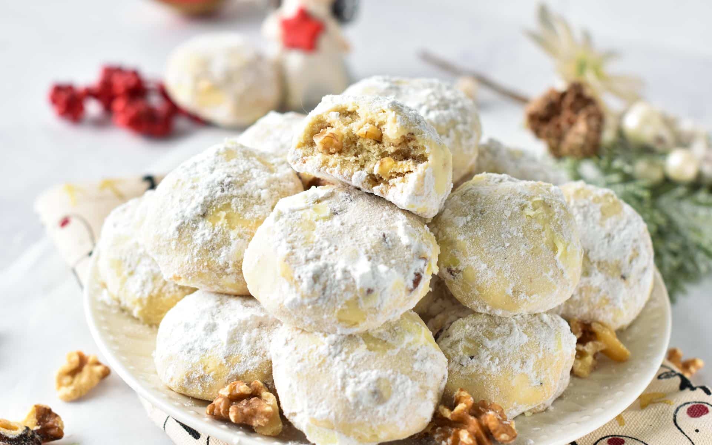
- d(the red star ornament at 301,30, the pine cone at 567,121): 108 millimetres.
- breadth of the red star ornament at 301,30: 16 millimetres.
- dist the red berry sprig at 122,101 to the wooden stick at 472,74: 144 millimetres.
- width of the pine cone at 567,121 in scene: 27 millimetres.
